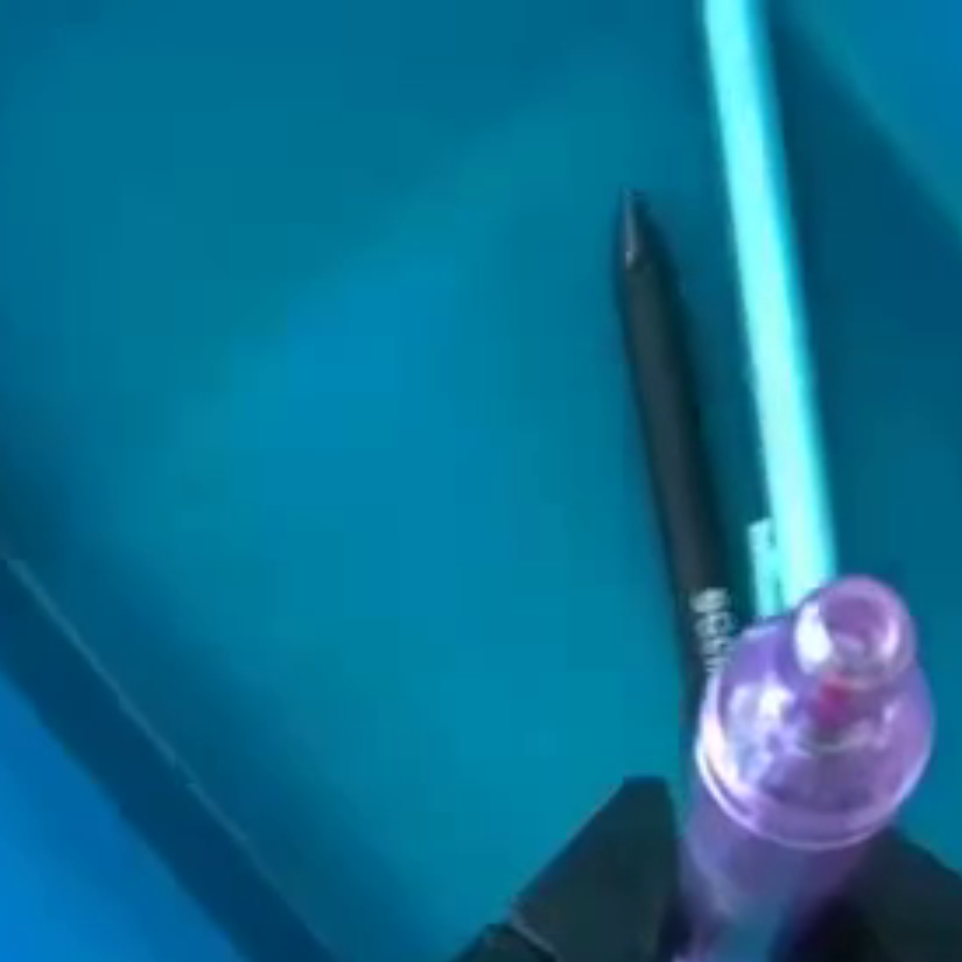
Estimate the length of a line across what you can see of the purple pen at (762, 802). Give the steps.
Physical size ≈ 1.4 cm
Endpoints: (693, 750), (853, 870)
Apparent size = √((853 − 693)² + (870 − 750)²) = 200 px
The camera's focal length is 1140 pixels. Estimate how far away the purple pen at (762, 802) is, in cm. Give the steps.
Depth = focal length × physical size ÷ apparent size = 1140 × 1.4 ÷ 200 = 8.0 cm
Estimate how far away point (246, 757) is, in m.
0.211
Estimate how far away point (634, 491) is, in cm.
19.2
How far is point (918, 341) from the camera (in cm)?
18.3
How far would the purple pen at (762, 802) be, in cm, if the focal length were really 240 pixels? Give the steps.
Depth = focal length × physical size ÷ apparent size = 240 × 1.4 ÷ 200 = 1.7 cm
